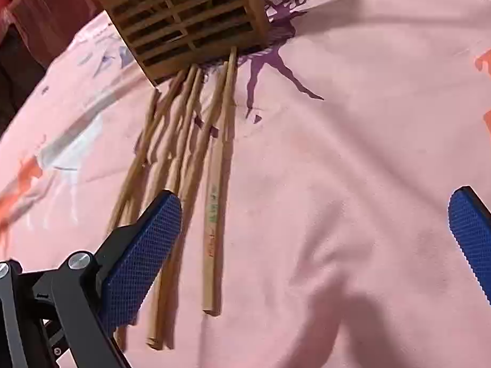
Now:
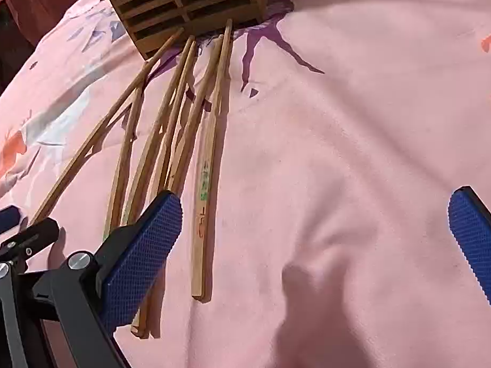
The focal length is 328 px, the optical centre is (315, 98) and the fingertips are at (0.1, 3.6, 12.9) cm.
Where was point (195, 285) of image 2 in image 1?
[206, 300]
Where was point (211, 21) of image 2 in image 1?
[216, 48]
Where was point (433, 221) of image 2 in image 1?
[424, 239]
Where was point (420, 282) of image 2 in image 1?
[413, 294]
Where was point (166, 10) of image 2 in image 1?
[172, 39]
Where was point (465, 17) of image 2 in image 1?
[459, 35]
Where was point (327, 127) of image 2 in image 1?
[326, 152]
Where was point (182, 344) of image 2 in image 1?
[194, 354]
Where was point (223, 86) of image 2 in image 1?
[229, 113]
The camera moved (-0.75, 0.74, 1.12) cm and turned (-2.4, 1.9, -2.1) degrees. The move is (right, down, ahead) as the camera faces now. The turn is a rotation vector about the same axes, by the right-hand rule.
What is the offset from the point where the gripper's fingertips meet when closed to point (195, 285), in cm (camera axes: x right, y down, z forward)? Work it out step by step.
Same point in image 1: (206, 300)
Lens distortion: too large to triangulate
Depth by eye ≈ 13.1 cm
Right of the camera ≈ -5.7 cm
Down from the camera ≈ 8.9 cm
From the fingertips = (right, down, depth) − fingertips = (-5.7, 8.9, 13.1) − (0.1, 3.6, 12.9) = (-5.8, 5.3, 0.2) cm
Between the fingers? no
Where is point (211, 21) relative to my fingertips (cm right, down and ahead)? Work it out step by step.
Same point in image 1: (216, 48)
Lens distortion: small
With the camera's turn undone = (216, 48) rotated by (2.4, -1.9, 2.1) degrees = (205, 29)
Parallax in y = 29 − 21 = 8 px, too small to triangulate
Depth by eye ≈ 29.5 cm
Right of the camera ≈ -9.9 cm
Down from the camera ≈ -7.4 cm
From the fingertips = (right, down, depth) − fingertips = (-9.9, -7.4, 29.5) − (0.1, 3.6, 12.9) = (-10.0, -11.0, 16.6) cm
Between the fingers? no
